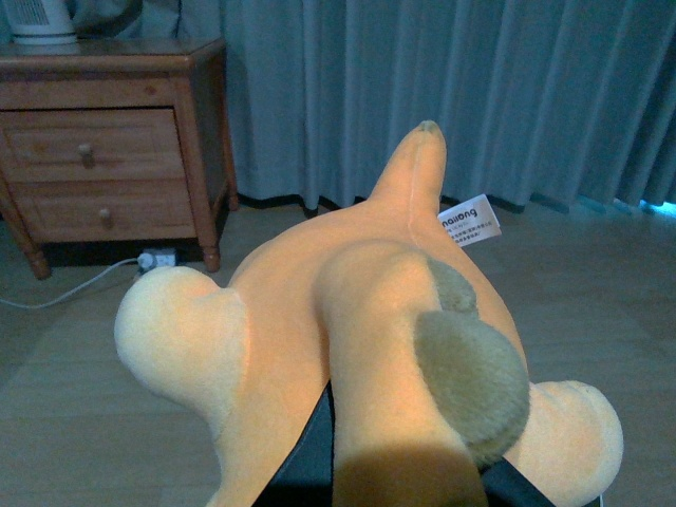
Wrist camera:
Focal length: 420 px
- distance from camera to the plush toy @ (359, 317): 0.08 meters
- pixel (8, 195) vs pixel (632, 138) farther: Pixel (632, 138)
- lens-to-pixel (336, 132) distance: 1.27 meters
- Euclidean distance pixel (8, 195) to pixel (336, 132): 0.84 meters
